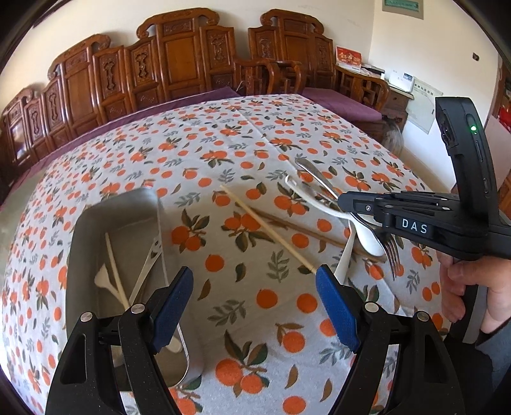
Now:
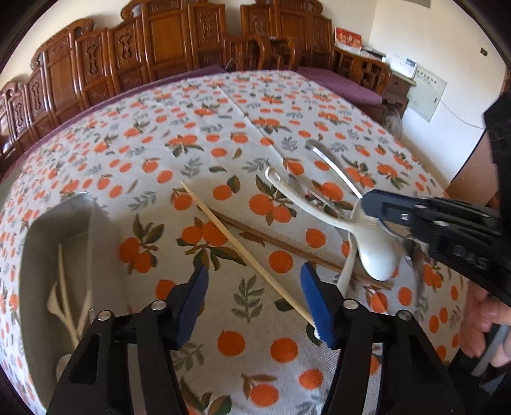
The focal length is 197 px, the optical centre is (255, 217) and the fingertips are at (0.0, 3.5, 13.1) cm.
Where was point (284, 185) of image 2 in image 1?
[299, 188]
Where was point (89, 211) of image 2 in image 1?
[153, 202]
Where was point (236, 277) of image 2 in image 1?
[269, 251]
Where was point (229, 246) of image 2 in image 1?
[262, 230]
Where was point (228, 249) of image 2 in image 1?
[261, 232]
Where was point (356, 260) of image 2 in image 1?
[355, 240]
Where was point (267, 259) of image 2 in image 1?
[290, 239]
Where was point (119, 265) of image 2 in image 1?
[172, 246]
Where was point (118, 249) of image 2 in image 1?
[170, 234]
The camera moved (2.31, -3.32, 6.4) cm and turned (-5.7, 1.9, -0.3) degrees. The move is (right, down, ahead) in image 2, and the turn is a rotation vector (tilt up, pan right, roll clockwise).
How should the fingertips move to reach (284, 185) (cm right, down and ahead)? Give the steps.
Match in image 1: (299, 188)
Lens distortion: small
Without the rotation = (299, 188) rotated by (5.7, -1.9, 0.3) degrees = (293, 168)
Disparity in y = 168 - 185 = -17 px
Pixels from centre = 168 - 217 = -49 px
Depth = (focal length * move down - pixels from centre * move ahead) / disparity = (197 * (-3.32) - (-49) * 6.4) / (-17) = (-654.04 - (-313.6)) / (-17) = -340.44 / (-17) = 20.0 cm
Right of the camera = (x - centre x) * depth / focal length = (284 - 255) * 20.0 / 197 = 2.9 cm
Down from the camera = (y - centre y) * depth / focal length = (185 - 217) * 20.0 / 197 = -3.2 cm
Offset = (right, down, depth) - fingertips = (2.9, -3.2, 20.0) - (0.0, 3.5, 13.1) = (2.9, -6.7, 6.9) cm
Would closing now pinch that exact spot? no
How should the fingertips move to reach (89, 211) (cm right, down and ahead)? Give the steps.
Match in image 1: (153, 202)
Lens distortion: too large to triangulate
Depth ≈ 14.6 cm
Right of the camera ≈ -16.7 cm
Down from the camera ≈ -0.6 cm
Offset = (right, down, depth) - fingertips = (-16.7, -0.6, 14.6) - (0.0, 3.5, 13.1) = (-16.7, -4.1, 1.5) cm
Would closing now pinch that exact spot? no
